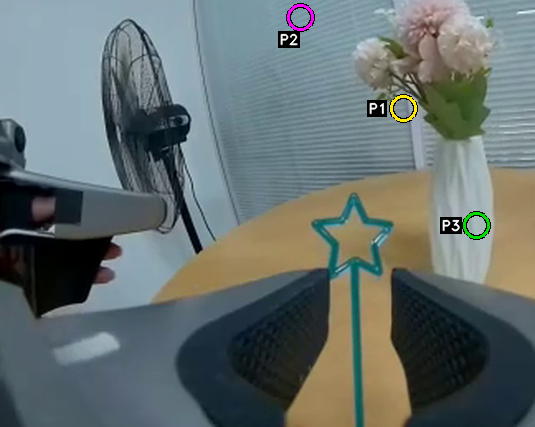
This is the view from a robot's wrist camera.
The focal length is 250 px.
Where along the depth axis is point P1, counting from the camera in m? 0.692 m
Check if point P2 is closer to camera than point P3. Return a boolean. false
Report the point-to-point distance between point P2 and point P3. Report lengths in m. 1.000 m
